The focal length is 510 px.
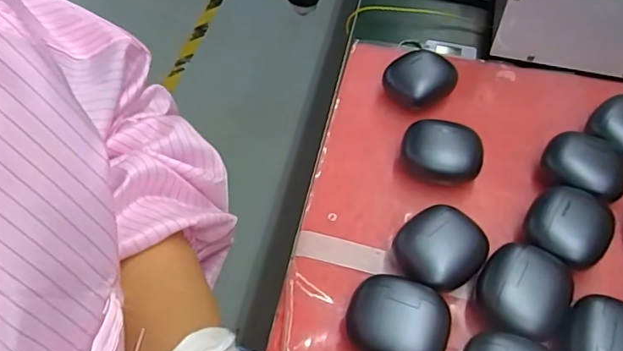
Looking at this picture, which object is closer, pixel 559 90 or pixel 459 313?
pixel 459 313

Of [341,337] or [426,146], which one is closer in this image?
[341,337]

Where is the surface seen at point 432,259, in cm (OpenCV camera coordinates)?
(7.3, 5.1, 31.0)

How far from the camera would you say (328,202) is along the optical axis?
14.50 inches

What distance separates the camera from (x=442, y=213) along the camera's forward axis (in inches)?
12.82

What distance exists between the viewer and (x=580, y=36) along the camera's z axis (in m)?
0.421

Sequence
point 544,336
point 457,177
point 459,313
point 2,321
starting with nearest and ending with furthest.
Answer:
1. point 2,321
2. point 544,336
3. point 459,313
4. point 457,177

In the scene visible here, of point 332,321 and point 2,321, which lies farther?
point 332,321

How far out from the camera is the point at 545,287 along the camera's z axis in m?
0.298

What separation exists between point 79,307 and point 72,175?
0.141ft

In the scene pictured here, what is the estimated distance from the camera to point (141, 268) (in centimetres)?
22.6

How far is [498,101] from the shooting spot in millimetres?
419

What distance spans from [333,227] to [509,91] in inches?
7.80

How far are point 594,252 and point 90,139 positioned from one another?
0.295m

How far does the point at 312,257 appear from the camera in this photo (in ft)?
1.120

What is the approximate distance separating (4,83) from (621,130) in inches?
15.07

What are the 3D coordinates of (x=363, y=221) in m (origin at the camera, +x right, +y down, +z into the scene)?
(0.036, 0.032, 0.358)

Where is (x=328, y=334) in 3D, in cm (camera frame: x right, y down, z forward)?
(1.0, 9.5, 30.7)

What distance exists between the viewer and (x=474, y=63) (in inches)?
17.90

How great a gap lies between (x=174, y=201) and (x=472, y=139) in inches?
8.49

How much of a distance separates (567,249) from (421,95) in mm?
157

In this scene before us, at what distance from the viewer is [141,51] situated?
0.947 ft

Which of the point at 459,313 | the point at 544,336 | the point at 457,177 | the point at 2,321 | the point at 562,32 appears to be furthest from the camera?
the point at 562,32
